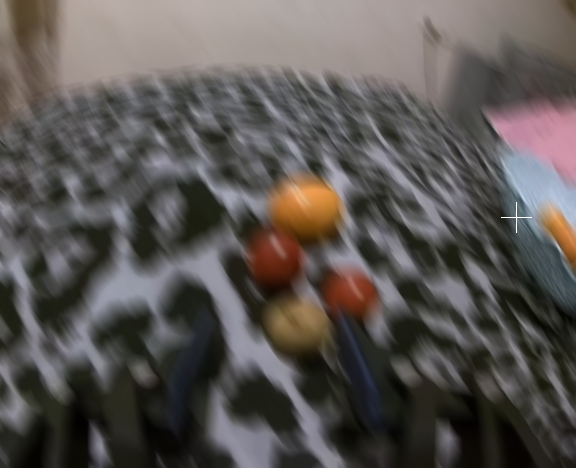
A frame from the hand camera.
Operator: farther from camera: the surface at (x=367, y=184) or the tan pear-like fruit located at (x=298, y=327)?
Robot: surface at (x=367, y=184)
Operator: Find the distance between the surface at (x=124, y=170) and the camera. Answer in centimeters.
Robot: 19.6
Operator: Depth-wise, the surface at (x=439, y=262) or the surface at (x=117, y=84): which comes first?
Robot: surface at (x=439, y=262)
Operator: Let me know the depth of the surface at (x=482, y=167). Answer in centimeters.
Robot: 30.1
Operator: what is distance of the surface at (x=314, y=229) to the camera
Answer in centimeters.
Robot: 16.5
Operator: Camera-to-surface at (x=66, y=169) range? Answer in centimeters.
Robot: 19.3
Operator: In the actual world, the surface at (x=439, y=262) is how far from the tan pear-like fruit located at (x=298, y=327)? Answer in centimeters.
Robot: 12.0
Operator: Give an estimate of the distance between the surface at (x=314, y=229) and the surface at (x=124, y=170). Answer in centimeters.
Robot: 15.1
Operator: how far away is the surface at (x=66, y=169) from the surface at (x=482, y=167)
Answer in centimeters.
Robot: 44.8
